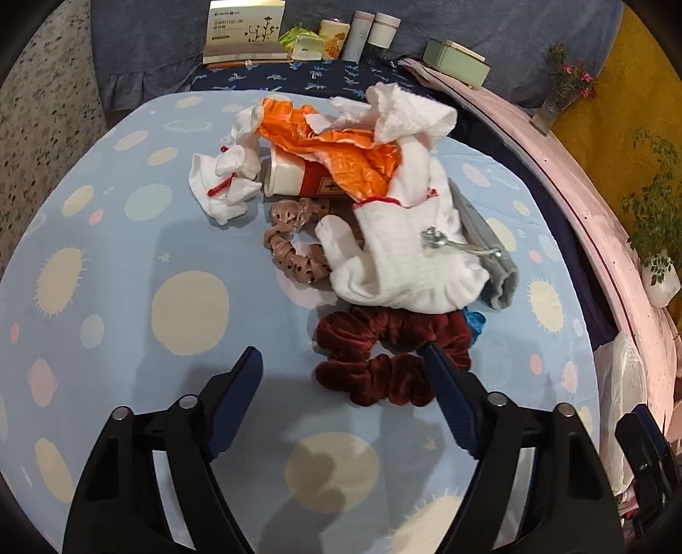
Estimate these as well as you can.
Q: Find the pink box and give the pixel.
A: No pink box in view, so I can't say.
Q: What distance is the white glove from the camera at, in centimetres? A rough figure will do.
A: The camera is 11 cm from the white glove.
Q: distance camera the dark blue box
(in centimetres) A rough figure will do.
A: The camera can't see the dark blue box from here.
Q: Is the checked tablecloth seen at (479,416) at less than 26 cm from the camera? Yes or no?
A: I don't see a checked tablecloth.
Q: Estimate the true distance between the surface at (300,491) and the dark red scrunchie seen at (384,358). (in centimetres) A rough figure will do.
A: My estimate is 9 cm.
Q: What's the z-distance of the blue dotted tablecloth seen at (128,255) from the camera, in centimetres? A rough figure will do.
A: About 14 cm.
